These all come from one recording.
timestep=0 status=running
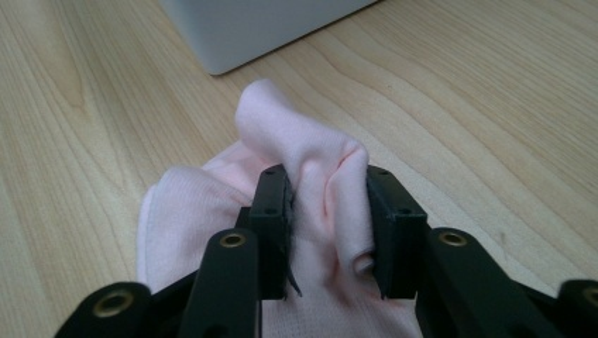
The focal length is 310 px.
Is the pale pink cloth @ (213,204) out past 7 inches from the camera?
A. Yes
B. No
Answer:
B. No
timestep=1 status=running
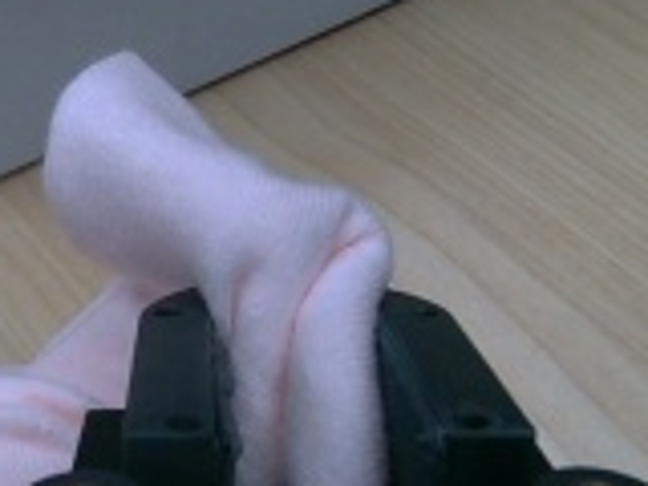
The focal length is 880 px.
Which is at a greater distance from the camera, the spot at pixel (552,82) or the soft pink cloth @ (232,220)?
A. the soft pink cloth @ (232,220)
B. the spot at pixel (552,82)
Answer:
B. the spot at pixel (552,82)
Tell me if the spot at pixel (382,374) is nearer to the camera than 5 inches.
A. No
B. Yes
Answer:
B. Yes
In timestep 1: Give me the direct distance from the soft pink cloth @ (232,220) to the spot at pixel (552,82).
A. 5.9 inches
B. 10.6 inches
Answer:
A. 5.9 inches
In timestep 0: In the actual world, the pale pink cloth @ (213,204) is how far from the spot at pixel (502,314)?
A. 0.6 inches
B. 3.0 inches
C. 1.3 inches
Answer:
B. 3.0 inches
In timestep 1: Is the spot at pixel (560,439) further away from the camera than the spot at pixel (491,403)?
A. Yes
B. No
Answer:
A. Yes
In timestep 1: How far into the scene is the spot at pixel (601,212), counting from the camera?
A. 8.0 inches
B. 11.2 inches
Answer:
A. 8.0 inches
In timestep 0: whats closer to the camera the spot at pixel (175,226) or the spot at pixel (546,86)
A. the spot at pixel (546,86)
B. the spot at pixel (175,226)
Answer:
B. the spot at pixel (175,226)
